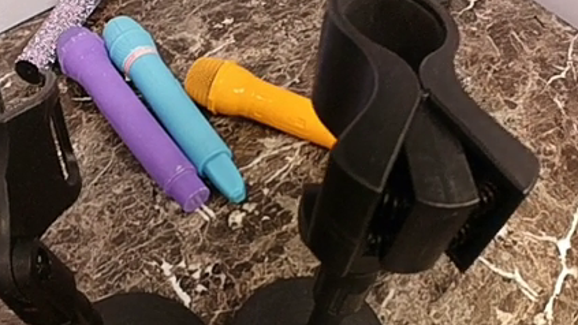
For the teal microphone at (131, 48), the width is 1.3 inches.
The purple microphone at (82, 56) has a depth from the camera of 15.3 inches.
